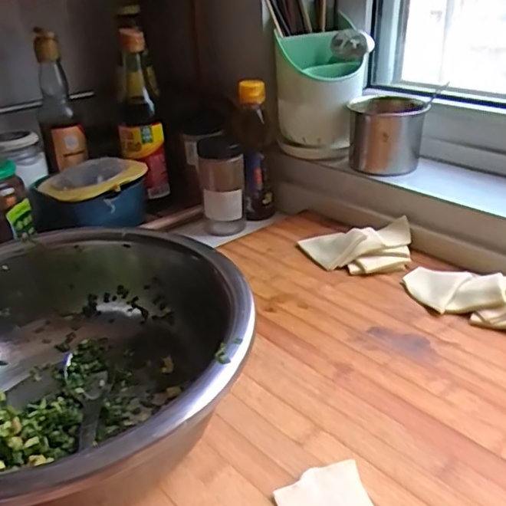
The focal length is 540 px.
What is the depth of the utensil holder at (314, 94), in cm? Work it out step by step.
Opposite edges: (320, 31), (320, 159)
True size ~ 16.8 cm
Apparent size = 159 - 31 = 128 px
Distance = focal length * true size / apparent size = 540 * 16.8 / 128 = 70.9 cm
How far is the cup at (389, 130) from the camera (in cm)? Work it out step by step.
Opposite edges: (348, 107), (431, 107)
True size ~ 10.5 cm
Apparent size = 431 - 348 = 83 px
Distance = focal length * true size / apparent size = 540 * 10.5 / 83 = 68.3 cm
